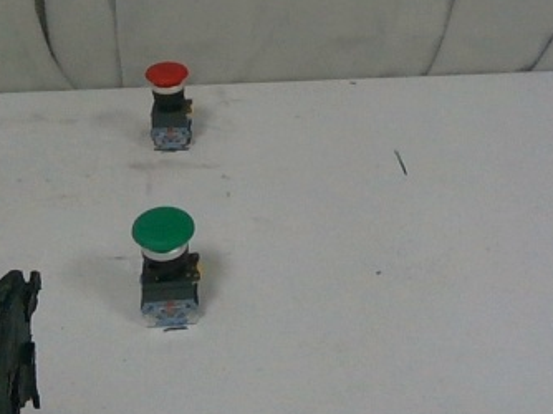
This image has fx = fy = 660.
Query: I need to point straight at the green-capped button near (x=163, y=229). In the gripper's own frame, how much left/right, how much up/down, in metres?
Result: 0.044 metres left, 0.186 metres down
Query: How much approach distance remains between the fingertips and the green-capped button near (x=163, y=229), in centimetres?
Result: 24.0 centimetres
